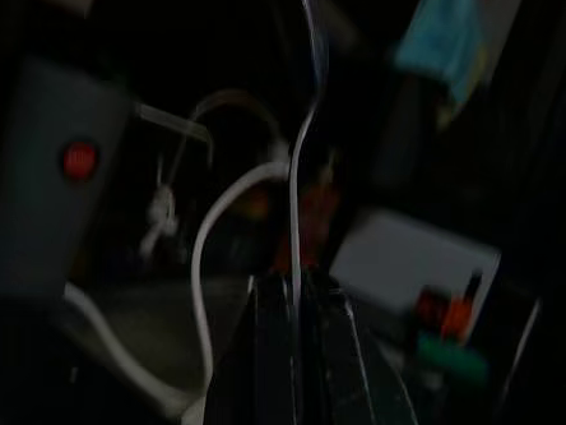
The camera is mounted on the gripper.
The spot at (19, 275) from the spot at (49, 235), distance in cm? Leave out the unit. 4.7
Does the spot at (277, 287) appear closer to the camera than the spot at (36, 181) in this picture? yes
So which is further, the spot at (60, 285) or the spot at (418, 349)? spot at (418, 349)
